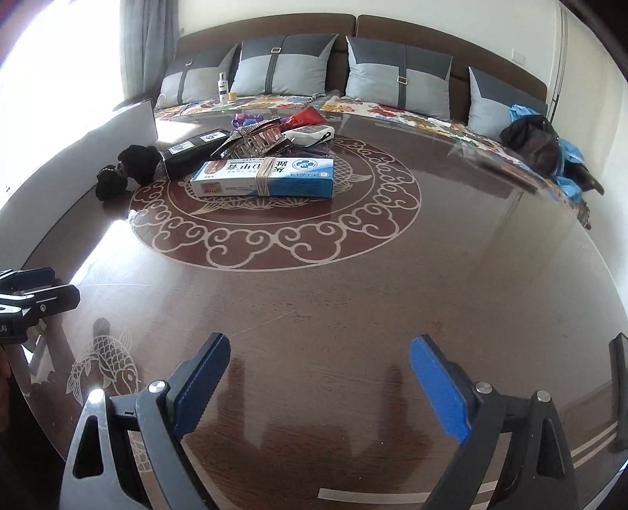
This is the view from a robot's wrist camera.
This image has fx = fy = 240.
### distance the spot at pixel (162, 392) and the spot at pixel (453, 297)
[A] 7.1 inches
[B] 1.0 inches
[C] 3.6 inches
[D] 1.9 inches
A

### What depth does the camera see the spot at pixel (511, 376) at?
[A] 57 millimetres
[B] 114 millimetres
B

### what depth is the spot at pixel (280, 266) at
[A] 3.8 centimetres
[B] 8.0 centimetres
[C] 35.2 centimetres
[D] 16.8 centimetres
D

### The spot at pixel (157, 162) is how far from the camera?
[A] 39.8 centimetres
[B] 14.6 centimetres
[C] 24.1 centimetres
C

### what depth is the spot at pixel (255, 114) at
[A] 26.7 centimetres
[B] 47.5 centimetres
B

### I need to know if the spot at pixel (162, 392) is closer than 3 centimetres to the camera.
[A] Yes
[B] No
B

